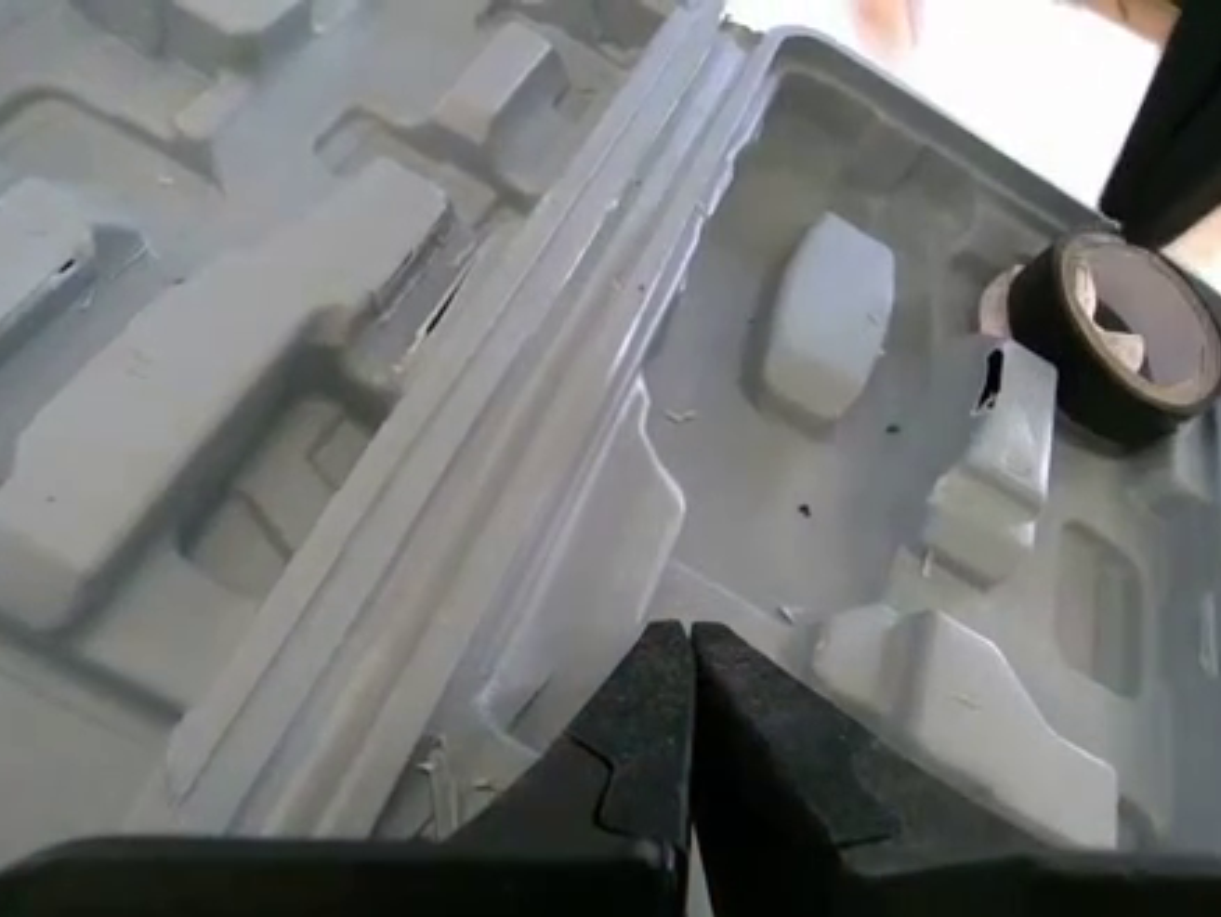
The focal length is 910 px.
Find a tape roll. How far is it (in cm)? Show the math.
Pixel: (1110, 316)
Opposite edges: (1059, 244), (1178, 426)
Span in the image = sqrt((1178 - 1059)**2 + (426 - 244)**2) = 217 px
Actual span ~ 4.2 cm
Distance = focal length * actual span / span in the image = 910 * 4.2 / 217 = 17.6 cm
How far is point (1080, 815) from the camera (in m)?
0.130
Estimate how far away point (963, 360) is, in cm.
18.2
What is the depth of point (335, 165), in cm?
15.6
